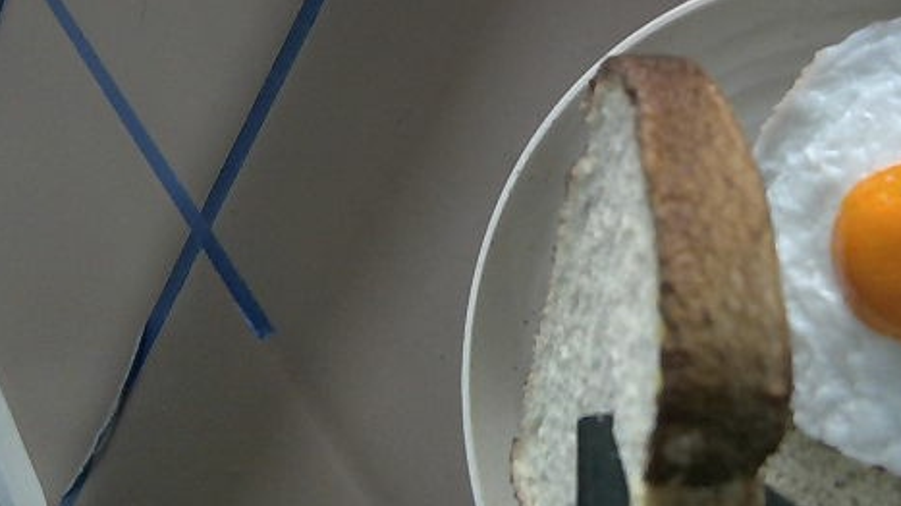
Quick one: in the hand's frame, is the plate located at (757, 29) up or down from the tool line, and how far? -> 8.0 centimetres up
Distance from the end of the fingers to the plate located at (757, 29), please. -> roughly 10.4 centimetres
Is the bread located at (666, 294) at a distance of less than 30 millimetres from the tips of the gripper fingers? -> no
